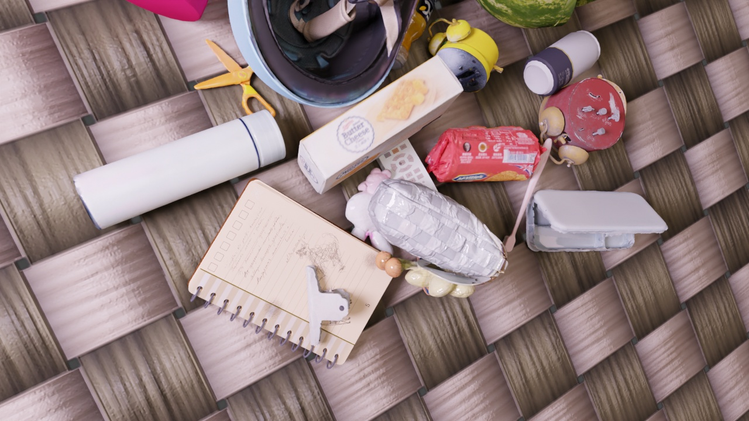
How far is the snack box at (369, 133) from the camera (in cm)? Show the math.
Edge pixels: (302, 172), (454, 75)
True span ≈ 22.8 cm
Span in the image = √((454 − 302)² + (172 − 75)²) = 180 px
Focal length ≈ 540 px
Distance = focal length × true span / span in the image = 540 × 22.8 / 180 = 68.4 cm
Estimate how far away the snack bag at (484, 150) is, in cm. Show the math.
Edge pixels: (427, 155), (543, 152)
True span ≈ 16.6 cm
Span in the image = √((543 − 427)² + (155 − 152)²) = 116 px
Distance = focal length × true span / span in the image = 540 × 16.6 / 116 = 77.3 cm
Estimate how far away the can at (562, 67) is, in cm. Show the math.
Edge pixels: (526, 85), (598, 40)
True span ≈ 13.2 cm
Span in the image = √((598 − 526)² + (85 − 40)²) = 85 px
Distance = focal length × true span / span in the image = 540 × 13.2 / 85 = 83.9 cm
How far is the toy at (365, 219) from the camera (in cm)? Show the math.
Edge pixels: (375, 167), (379, 250)
True span ≈ 11.1 cm
Span in the image = √((379 − 375)² + (250 − 167)²) = 83 px
Distance = focal length × true span / span in the image = 540 × 11.1 / 83 = 72.2 cm
